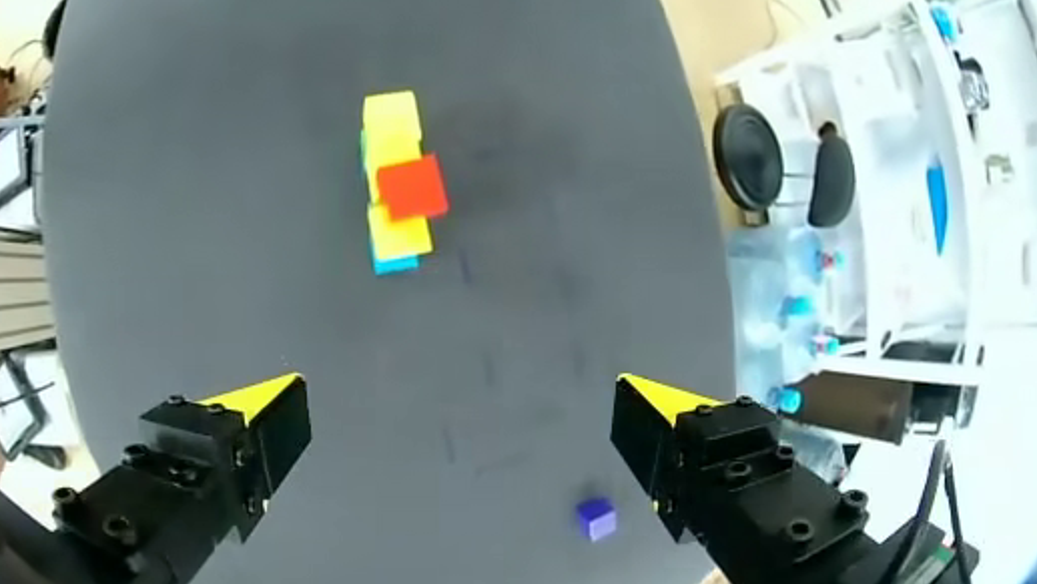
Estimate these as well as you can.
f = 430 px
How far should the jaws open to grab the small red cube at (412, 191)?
approximately 3.2cm
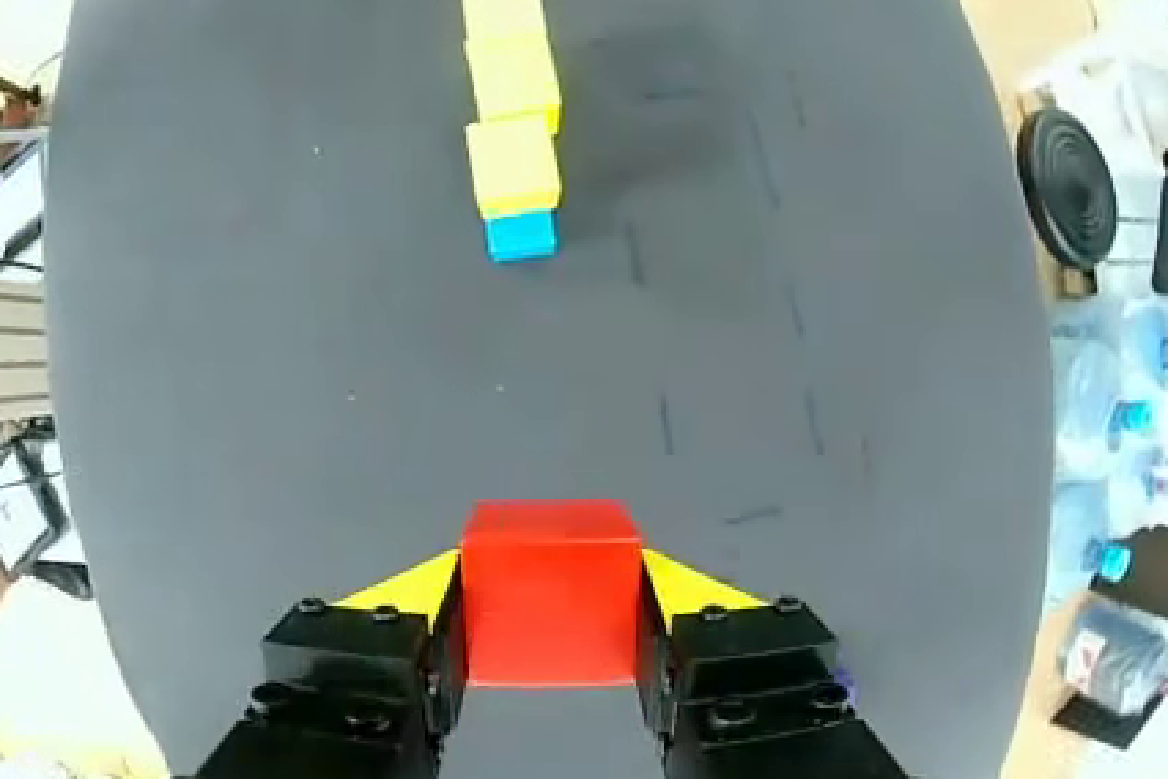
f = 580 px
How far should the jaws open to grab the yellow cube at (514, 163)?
approximately 3.0cm
